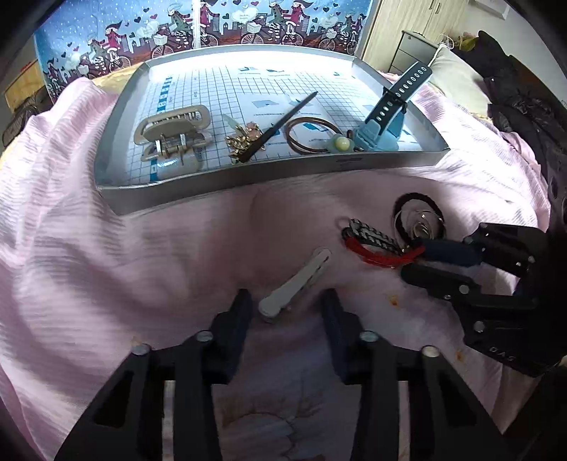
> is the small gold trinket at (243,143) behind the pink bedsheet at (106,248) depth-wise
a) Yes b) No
a)
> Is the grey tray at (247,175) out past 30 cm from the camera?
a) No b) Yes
a)
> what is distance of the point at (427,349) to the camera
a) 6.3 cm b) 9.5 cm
a)
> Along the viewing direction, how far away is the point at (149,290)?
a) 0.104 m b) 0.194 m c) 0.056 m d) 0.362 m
a)
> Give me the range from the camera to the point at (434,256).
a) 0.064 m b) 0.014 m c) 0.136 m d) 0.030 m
c)
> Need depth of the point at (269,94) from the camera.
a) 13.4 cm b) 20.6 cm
b)
